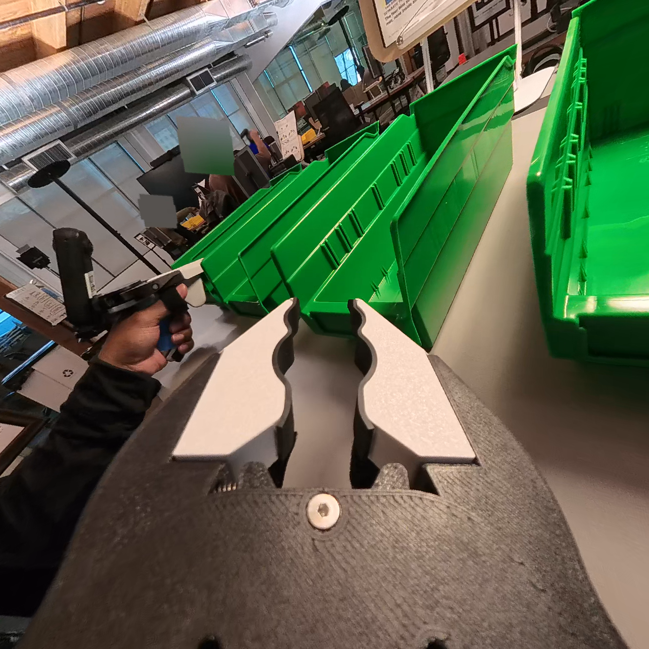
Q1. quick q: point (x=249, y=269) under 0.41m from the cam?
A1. yes

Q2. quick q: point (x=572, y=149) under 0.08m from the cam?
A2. no

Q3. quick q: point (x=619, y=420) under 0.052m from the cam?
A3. no

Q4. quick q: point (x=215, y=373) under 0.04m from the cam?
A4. no

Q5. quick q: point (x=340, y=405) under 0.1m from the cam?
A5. no

